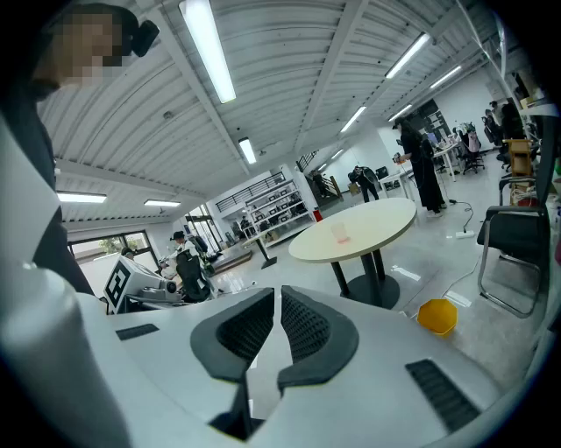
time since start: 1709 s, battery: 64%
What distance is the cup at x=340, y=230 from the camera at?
0.67 m.

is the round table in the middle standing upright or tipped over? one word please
upright

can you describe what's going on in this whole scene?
it's a wide fisheye view of a bright workshop or office with a white ribbed ceiling and long strip lights. there's a round pale table with a dark base, a yellow container on the floor and a black chair on the right. several people are standing around the room, and there are shelves towards the back.

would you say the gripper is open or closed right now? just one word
open

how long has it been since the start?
1709 s

